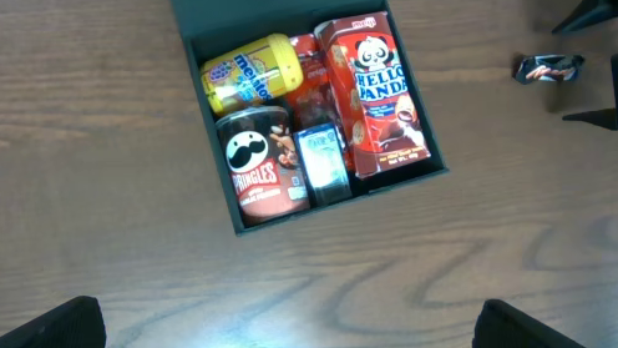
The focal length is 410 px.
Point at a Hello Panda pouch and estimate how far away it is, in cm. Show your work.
Pixel: (366, 75)
Edge pixels: (350, 17), (394, 166)
Apparent size = sqrt((394 - 350)^2 + (166 - 17)^2) = 155 px
True size ≈ 13.9 cm
Depth = focal length * true size / apparent size = 410 * 13.9 / 155 = 36.8 cm
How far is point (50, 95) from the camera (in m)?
0.409
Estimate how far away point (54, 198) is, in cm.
39.4
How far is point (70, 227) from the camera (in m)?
0.392
